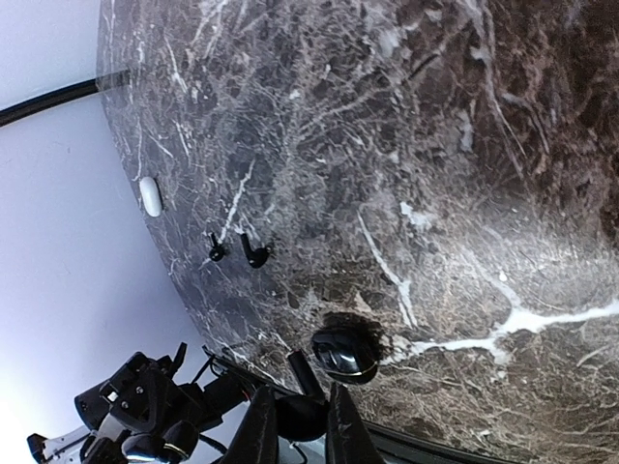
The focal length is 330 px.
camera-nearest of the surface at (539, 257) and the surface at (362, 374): The surface at (539, 257).
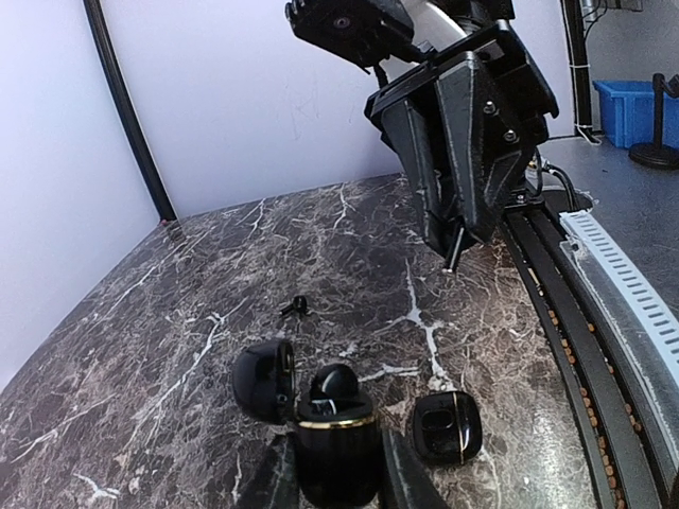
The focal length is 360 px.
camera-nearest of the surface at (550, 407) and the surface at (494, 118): The surface at (494, 118).
